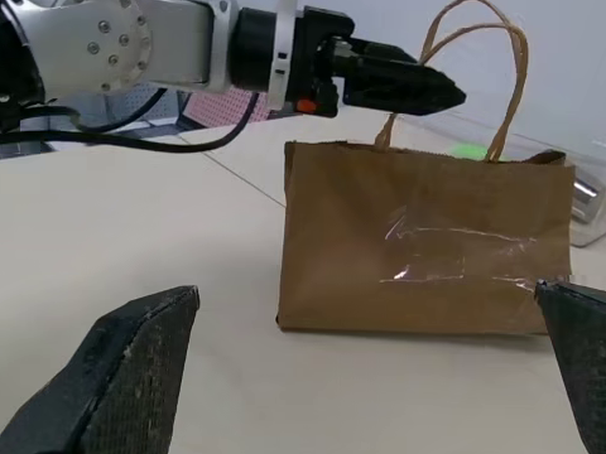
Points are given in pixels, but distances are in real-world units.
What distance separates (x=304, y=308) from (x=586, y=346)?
282mm

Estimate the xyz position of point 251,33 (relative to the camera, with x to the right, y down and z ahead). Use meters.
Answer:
(-0.029, -0.110, 0.292)

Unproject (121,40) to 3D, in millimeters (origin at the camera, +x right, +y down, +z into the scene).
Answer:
(-95, -98, 272)

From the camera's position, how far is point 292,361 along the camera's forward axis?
1.091ft

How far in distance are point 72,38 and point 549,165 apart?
0.977ft

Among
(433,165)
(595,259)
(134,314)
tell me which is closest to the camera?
(134,314)

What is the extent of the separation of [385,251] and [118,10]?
0.717ft

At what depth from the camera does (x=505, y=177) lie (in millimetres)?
339

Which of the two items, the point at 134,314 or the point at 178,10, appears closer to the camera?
the point at 134,314

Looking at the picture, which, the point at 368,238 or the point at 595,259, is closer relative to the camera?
the point at 368,238

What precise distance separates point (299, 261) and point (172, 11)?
0.17 m

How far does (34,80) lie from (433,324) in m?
0.29

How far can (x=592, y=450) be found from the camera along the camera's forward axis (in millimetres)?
78

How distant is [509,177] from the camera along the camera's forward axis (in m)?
0.34

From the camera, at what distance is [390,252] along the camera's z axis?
1.155 ft

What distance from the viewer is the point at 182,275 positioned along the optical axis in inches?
16.24

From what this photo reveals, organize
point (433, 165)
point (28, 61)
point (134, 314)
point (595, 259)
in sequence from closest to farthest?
1. point (134, 314)
2. point (28, 61)
3. point (433, 165)
4. point (595, 259)

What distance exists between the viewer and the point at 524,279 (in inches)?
13.67

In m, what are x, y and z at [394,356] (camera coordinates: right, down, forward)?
(0.064, 0.091, 0.344)

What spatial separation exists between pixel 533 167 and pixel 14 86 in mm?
311

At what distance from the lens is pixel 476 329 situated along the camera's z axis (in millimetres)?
356

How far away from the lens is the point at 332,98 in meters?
0.31
